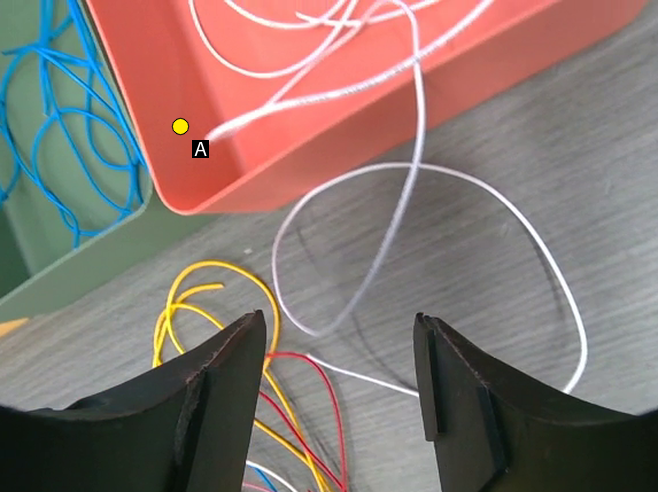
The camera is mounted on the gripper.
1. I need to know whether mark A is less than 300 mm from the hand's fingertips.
yes
